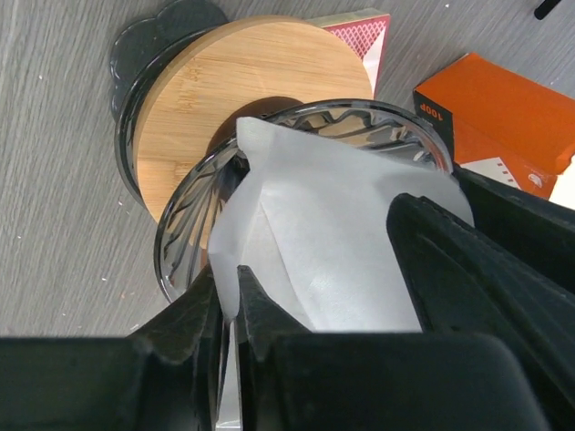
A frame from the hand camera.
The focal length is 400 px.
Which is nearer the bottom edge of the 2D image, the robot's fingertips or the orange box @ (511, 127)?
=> The robot's fingertips are closer to the bottom edge than the orange box @ (511, 127).
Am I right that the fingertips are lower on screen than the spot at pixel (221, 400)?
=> No.
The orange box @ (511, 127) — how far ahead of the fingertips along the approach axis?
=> Along the gripper's pointing direction, the orange box @ (511, 127) lies ahead of the fingertips by 13.3 cm.
